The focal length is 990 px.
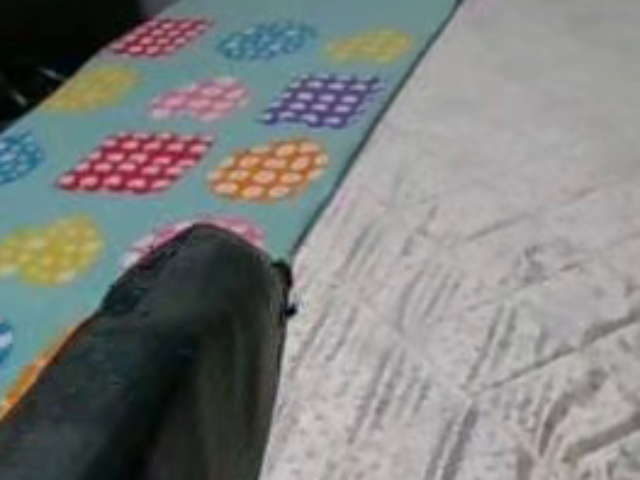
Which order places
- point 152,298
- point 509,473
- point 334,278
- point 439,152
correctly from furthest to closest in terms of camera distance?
point 439,152 → point 334,278 → point 509,473 → point 152,298

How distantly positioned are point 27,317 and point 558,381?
0.457 m

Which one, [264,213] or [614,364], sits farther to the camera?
[264,213]

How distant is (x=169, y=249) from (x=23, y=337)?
81.5 cm

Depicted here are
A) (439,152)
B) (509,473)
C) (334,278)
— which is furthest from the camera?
(439,152)

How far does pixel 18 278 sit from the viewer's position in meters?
0.956

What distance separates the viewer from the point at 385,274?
868 mm

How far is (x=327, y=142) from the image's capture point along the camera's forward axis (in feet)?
3.605

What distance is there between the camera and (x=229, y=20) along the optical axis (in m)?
1.457

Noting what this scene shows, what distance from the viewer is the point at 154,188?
3.485 feet

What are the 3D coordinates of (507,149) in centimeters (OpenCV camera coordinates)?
(19.6, -9.5, 103.1)

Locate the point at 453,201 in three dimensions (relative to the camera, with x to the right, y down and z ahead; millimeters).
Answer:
(129, -38, 957)

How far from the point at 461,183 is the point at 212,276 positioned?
908 mm

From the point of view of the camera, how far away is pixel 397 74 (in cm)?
123.1

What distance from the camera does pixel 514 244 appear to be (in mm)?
873

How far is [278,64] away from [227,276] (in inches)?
48.35

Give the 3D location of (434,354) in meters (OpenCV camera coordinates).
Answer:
(0.088, 0.088, 0.761)

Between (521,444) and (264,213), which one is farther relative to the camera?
(264,213)

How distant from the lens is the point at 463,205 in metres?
0.946

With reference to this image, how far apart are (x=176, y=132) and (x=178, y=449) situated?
1113mm

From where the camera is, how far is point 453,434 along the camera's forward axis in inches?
26.92

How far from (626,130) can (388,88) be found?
0.996ft

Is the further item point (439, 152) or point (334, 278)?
point (439, 152)
